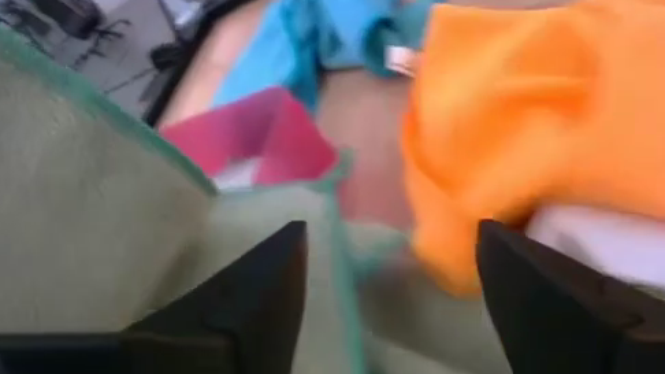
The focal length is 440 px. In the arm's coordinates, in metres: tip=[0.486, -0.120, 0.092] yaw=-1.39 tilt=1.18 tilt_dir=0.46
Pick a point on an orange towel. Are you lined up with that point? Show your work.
Orange towel: pixel (597, 93)
Where the gripper would land, going straight down: (519, 358)
Error right in the picture ≈ 0.062 m
Error up in the picture ≈ 0.070 m
Picture right, in the arm's axes = (cos(yaw), sin(yaw)) = (cos(-1.39), sin(-1.39)) = (0.180, -0.984)
Picture up, in the arm's axes = (-sin(yaw), cos(yaw)) = (0.984, 0.180)
Move = error right × picture right + error up × picture up = 0.062 × (0.180, -0.984) + 0.070 × (0.984, 0.180) = (0.080, -0.048) m
Goal = tip + move = (0.486, -0.120) + (0.080, -0.048) = (0.566, -0.168) m
Distance to move = √(0.080² + (-0.048)²) = 0.093 m
Lined up (within 0.02 m)? 0.093 ≥ 0.02, so no
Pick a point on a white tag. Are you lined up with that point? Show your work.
White tag: pixel (631, 255)
Where the gripper would land, going straight down: (519, 358)
Error right in the picture ≈ 0.049 m
Error up in the picture ≈ 0.013 m
Picture right, in the arm's axes = (cos(yaw), sin(yaw)) = (cos(-1.39), sin(-1.39)) = (0.180, -0.984)
Picture up, in the arm's axes = (-sin(yaw), cos(yaw)) = (0.984, 0.180)
Move = error right × picture right + error up × picture up = 0.049 × (0.180, -0.984) + 0.013 × (0.984, 0.180) = (0.022, -0.046) m
Goal = tip + move = (0.486, -0.120) + (0.022, -0.046) = (0.508, -0.166) m
Distance to move = √(0.022² + (-0.046)²) = 0.051 m
Lined up (within 0.02 m)? 0.051 ≥ 0.02, so no
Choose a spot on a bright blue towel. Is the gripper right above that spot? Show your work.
Bright blue towel: pixel (309, 26)
Where the gripper would land, going straight down: (519, 358)
Error right in the picture ≈ -0.091 m
Error up in the picture ≈ 0.267 m
Picture right, in the arm's axes = (cos(yaw), sin(yaw)) = (cos(-1.39), sin(-1.39)) = (0.180, -0.984)
Picture up, in the arm's axes = (-sin(yaw), cos(yaw)) = (0.984, 0.180)
Move = error right × picture right + error up × picture up = -0.091 × (0.180, -0.984) + 0.267 × (0.984, 0.180) = (0.246, 0.138) m
Goal = tip + move = (0.486, -0.120) + (0.246, 0.138) = (0.732, 0.018) m
Distance to move = √(0.246² + 0.138²) = 0.282 m
Lined up (within 0.02 m)? 0.282 ≥ 0.02, so no
